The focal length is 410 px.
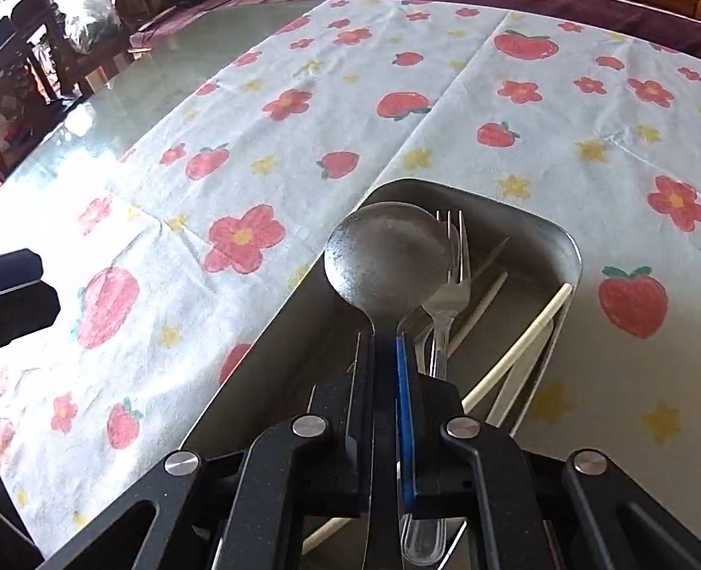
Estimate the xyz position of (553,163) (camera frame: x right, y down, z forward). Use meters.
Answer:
(0.159, -0.094, 0.284)

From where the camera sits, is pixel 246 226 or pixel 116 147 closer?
pixel 246 226

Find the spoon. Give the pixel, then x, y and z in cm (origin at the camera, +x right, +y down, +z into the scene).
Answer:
(388,257), at (1.3, -0.9, 13.6)

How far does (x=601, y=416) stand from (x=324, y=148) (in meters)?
0.299

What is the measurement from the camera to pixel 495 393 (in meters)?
0.204

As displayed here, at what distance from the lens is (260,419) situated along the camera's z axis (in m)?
0.213

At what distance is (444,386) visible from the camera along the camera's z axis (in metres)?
0.100

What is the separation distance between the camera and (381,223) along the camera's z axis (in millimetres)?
144

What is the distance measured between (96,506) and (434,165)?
359 millimetres

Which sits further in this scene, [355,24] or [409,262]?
[355,24]

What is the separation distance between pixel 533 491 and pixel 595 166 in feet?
0.974

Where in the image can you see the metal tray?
[567,257]

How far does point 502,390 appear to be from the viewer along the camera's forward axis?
0.641 feet

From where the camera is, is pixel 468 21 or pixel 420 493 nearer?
pixel 420 493

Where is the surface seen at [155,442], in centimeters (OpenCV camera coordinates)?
(-12.7, 10.3, 23.0)

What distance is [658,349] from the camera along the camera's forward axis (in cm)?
18.9

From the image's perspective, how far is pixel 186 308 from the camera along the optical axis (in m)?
0.283

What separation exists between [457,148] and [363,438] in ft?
0.934

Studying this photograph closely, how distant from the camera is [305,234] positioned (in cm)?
29.6
